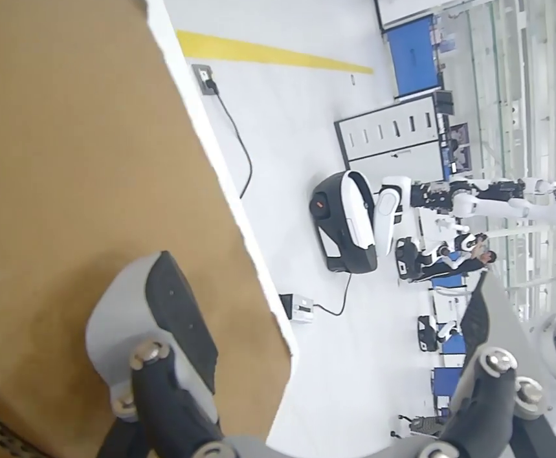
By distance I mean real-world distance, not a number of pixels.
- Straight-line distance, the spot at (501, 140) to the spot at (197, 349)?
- They're about 7015 millimeters apart.
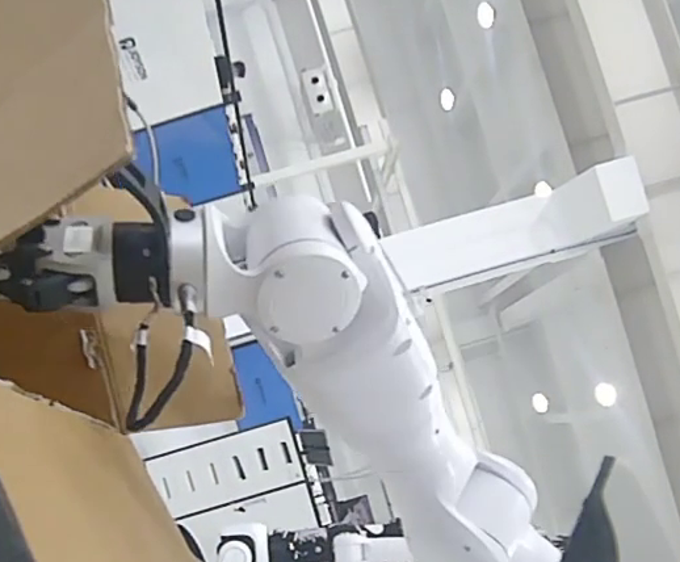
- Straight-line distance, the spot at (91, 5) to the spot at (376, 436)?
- They're about 378 millimeters apart.
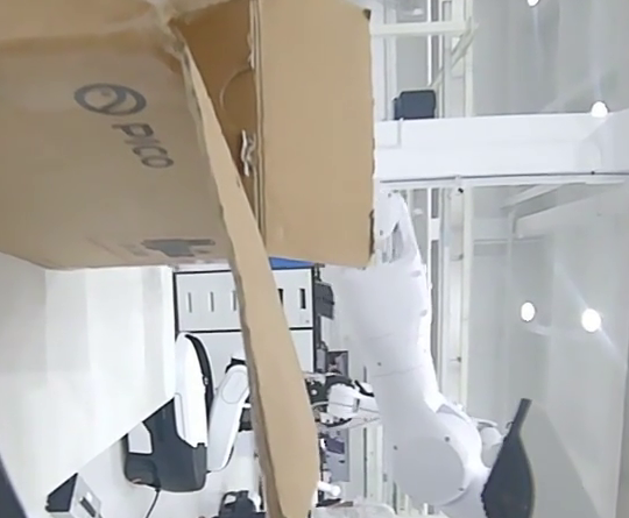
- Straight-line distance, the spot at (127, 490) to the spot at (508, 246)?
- They're about 5387 millimeters apart.
